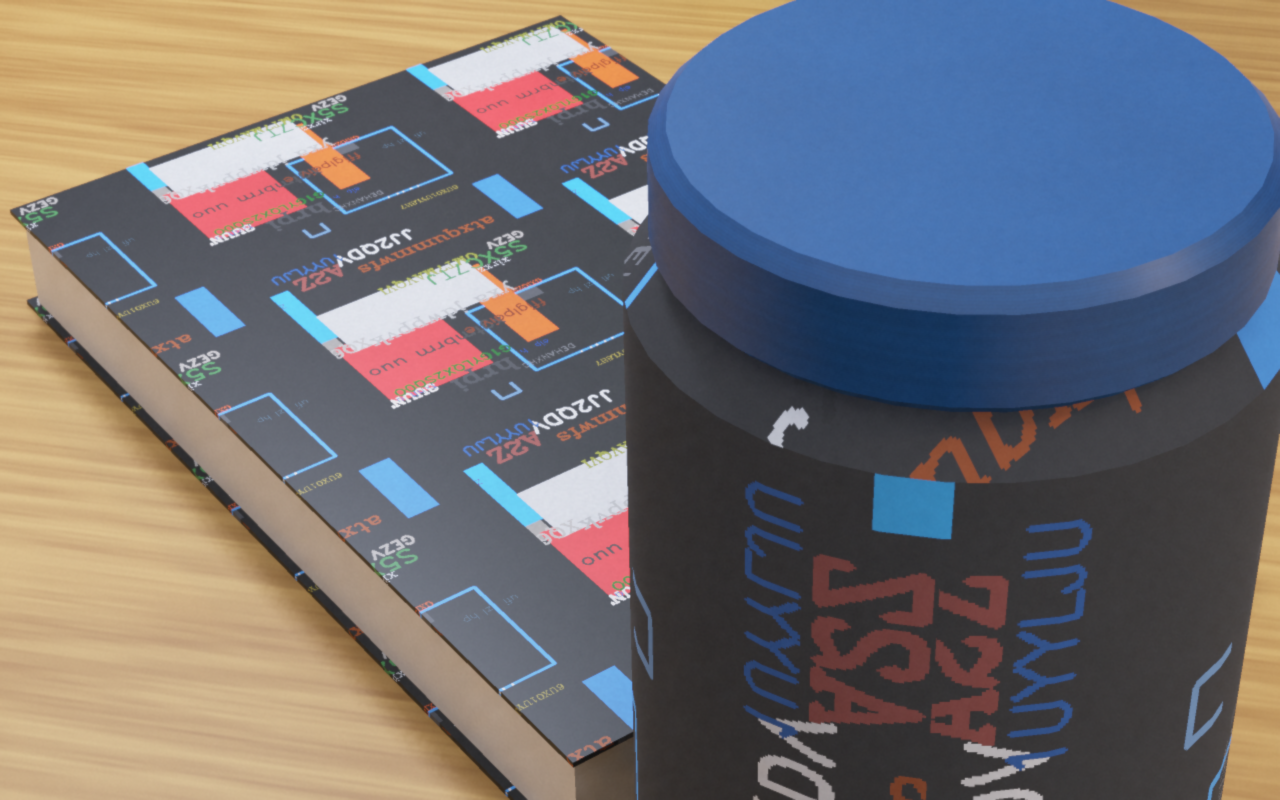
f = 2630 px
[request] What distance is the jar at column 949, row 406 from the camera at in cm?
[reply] 25.6 cm or so.
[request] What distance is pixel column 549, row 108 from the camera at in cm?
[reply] 48.8 cm or so.
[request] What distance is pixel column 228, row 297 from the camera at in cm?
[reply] 43.9 cm or so.
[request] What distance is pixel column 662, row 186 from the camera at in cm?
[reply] 26.9 cm or so.
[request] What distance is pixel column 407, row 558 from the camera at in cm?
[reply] 38.3 cm or so.
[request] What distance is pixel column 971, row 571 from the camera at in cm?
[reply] 26.5 cm or so.
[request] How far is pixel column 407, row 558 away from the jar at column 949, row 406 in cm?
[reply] roughly 14.4 cm
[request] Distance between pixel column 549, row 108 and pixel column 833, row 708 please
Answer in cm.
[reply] Approximately 22.8 cm.
